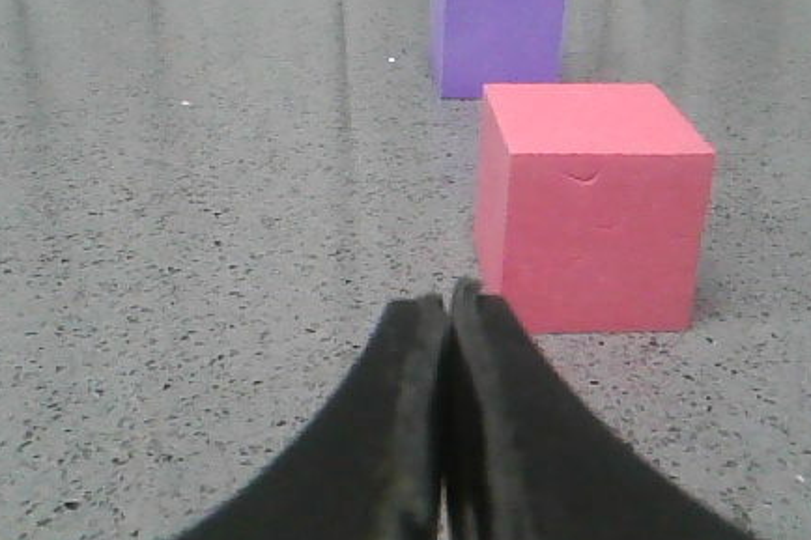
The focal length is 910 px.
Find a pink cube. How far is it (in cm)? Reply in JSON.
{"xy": [595, 178], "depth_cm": 25.6}
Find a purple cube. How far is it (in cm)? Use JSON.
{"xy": [494, 8], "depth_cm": 44.7}
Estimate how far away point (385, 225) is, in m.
0.339
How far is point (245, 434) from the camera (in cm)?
23.4
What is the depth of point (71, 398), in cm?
24.5
